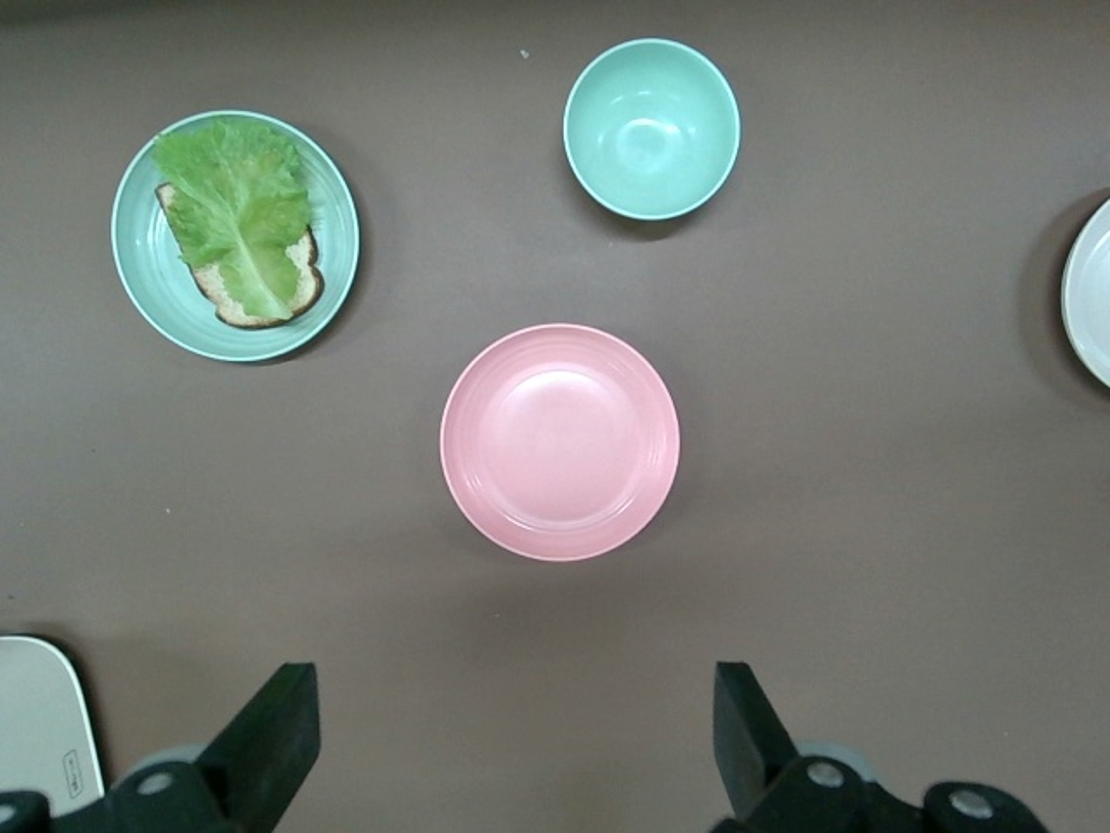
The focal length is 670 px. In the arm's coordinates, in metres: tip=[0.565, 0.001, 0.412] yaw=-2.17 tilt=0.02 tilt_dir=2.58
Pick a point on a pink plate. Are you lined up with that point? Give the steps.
Pink plate: at (561, 424)
Where the gripper would land: (548, 443)
Error right in the picture ≈ 0.011 m
Error up in the picture ≈ 0.016 m
Picture right, in the arm's axes = (cos(yaw), sin(yaw)) = (cos(-2.17), sin(-2.17)) = (-0.564, -0.826)
Picture up, in the arm's axes = (-sin(yaw), cos(yaw)) = (0.826, -0.564)
Move = error right * picture right + error up * picture up = 0.011 * (-0.564, -0.826) + 0.016 * (0.826, -0.564) = (0.007, -0.018) m
Goal = tip + move = (0.565, 0.001) + (0.007, -0.018) = (0.572, -0.017) m
Distance to move = sqrt(0.007^2 + (-0.018)^2) = 0.019 m
Lined up (within 0.02 m)? 0.019 < 0.02, so yes
